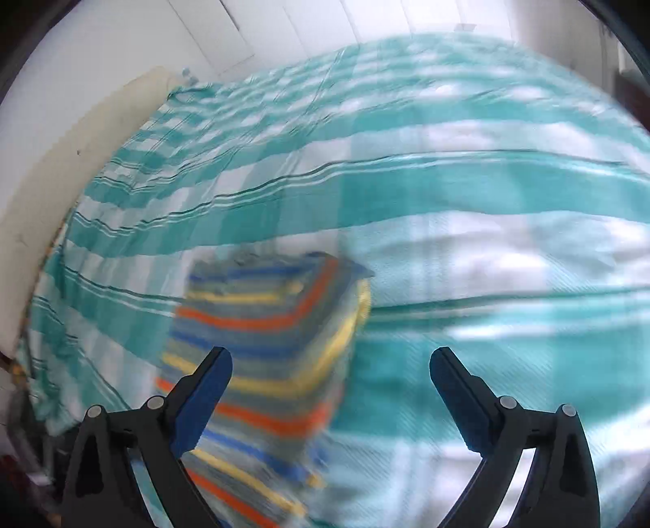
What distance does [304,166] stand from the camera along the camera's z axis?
0.979 ft

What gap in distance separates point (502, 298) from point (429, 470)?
0.378 feet

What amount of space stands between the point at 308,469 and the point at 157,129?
1158 millimetres

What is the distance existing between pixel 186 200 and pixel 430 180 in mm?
419

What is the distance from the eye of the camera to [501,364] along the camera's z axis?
11.6cm

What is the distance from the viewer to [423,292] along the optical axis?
15.9 centimetres

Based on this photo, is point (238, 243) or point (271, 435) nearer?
point (271, 435)

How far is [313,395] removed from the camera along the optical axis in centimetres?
15.5

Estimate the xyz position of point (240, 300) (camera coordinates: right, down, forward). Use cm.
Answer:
(-8.3, 2.0, 22.4)

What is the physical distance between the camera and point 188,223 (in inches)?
13.78

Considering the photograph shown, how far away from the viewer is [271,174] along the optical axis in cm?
32.2

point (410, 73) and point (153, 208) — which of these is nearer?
point (410, 73)

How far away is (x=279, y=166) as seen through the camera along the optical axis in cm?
32.6

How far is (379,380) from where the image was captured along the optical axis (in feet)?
0.474

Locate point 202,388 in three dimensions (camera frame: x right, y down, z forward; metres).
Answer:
(-0.046, 0.040, 0.076)

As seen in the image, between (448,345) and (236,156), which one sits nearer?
(448,345)

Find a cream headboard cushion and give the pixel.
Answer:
[61,163]
